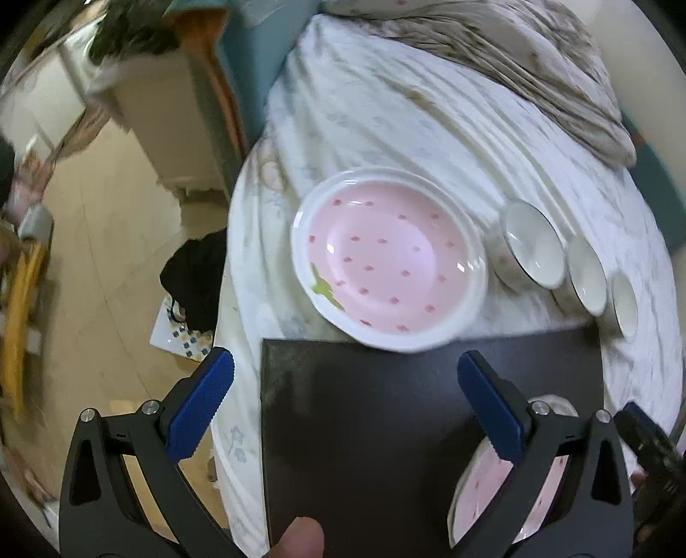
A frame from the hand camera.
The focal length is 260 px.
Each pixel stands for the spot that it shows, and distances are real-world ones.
the spot at pixel (398, 201)–the spot at pixel (488, 274) distance: 0.135 meters.
closest between the spot at pixel (398, 201) and the spot at pixel (542, 436): The spot at pixel (542, 436).
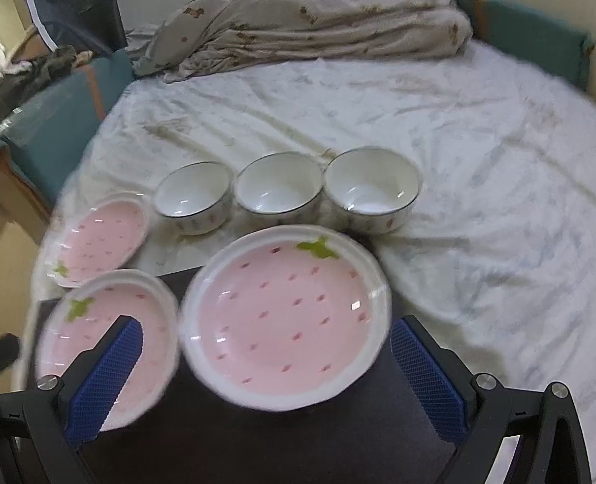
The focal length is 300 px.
the spot at pixel (16, 195)–the spot at pixel (47, 306) distance: 0.596 meters.
closest between the spot at pixel (286, 27) and the spot at pixel (72, 322): The spot at pixel (72, 322).
